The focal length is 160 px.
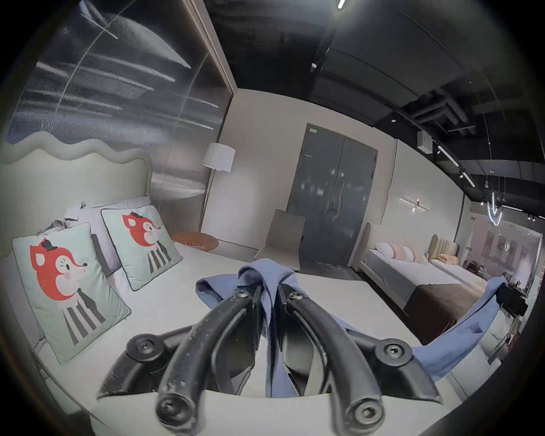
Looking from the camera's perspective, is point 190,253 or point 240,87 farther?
point 240,87

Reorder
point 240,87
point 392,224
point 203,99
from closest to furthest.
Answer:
point 203,99 → point 240,87 → point 392,224

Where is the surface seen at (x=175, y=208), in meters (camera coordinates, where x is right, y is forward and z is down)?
(-1.166, 1.704, -0.115)

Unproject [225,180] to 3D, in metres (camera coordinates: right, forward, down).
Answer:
(-0.781, 2.543, -0.617)

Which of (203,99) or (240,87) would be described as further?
(240,87)

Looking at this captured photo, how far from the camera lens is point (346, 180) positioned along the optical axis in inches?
102.68

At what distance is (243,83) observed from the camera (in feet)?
7.512

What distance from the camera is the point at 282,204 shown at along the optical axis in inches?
104.39

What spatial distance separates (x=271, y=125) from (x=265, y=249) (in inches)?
80.23

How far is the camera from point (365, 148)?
249.7cm

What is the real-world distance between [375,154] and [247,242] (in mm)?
2893

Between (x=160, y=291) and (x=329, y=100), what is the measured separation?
125.70 inches

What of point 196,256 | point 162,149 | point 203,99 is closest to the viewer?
point 196,256

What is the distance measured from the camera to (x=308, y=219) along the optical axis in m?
2.725

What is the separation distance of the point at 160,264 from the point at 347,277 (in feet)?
8.676

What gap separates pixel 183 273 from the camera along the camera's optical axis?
2.581 ft

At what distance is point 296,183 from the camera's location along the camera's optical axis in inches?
102.99

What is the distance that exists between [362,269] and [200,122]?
3.419 meters

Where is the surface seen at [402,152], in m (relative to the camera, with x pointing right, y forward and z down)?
(2.684, 2.456, -1.352)

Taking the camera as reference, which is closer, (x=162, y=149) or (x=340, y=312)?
(x=340, y=312)

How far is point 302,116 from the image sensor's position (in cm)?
240.7

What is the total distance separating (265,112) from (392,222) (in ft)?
10.453

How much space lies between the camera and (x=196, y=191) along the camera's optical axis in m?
2.151
